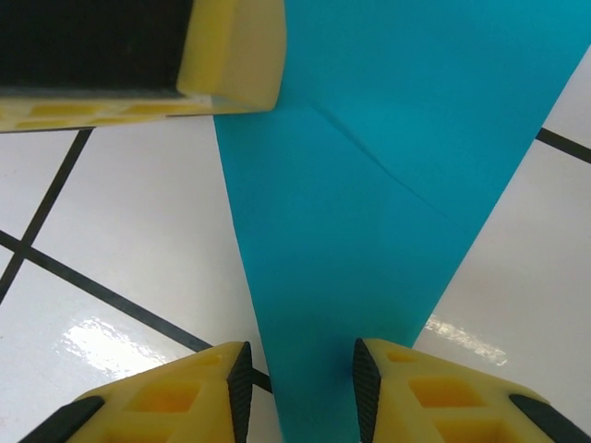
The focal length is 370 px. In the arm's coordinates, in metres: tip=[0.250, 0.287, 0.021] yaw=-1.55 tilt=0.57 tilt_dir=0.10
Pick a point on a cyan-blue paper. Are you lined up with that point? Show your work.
Cyan-blue paper: pixel (366, 185)
Going straight down, the gripper lands at: (305, 349)
Offset right in the picture ~ 0.019 m
Offset up in the picture ~ 0.047 m
Picture right, in the arm's axes = (cos(yaw), sin(yaw)) = (cos(-1.55), sin(-1.55)) = (0.021, -1.000)
Picture up, in the arm's axes = (-sin(yaw), cos(yaw)) = (1.000, 0.021)
Move = offset right * picture right + offset up * picture up = 0.019 * (0.021, -1.000) + 0.047 * (1.000, 0.021) = (0.047, -0.018) m
Target = tip + move = (0.250, 0.287) + (0.047, -0.018) = (0.297, 0.269) m
Distance to move = sqrt(0.047**2 + (-0.018)**2) = 0.050 m
Lined up (within 0.02 m)? 0.050 >= 0.02, so no
